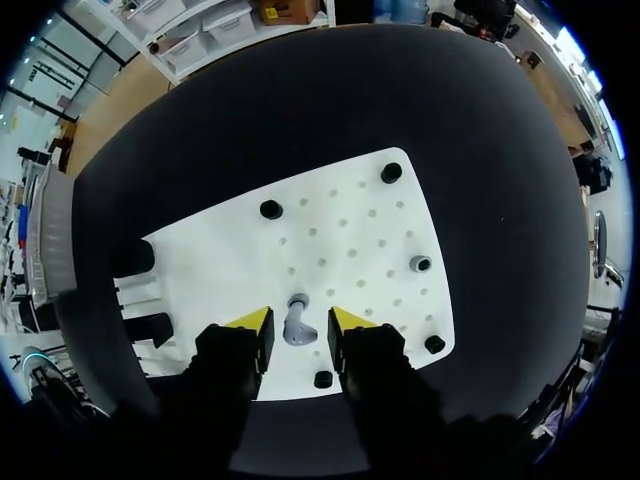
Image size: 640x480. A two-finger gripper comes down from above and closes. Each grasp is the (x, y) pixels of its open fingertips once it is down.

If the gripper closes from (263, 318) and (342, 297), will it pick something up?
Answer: Yes

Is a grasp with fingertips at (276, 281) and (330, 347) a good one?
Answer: Yes

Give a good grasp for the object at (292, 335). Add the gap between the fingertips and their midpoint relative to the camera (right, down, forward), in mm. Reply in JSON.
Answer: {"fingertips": [[273, 321], [333, 304]], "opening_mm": 38, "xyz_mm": [-3, 48, 121]}

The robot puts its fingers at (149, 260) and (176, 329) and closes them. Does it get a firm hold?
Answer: No

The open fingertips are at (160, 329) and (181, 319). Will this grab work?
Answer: Yes

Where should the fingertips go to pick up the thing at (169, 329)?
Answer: [[155, 292], [186, 359]]

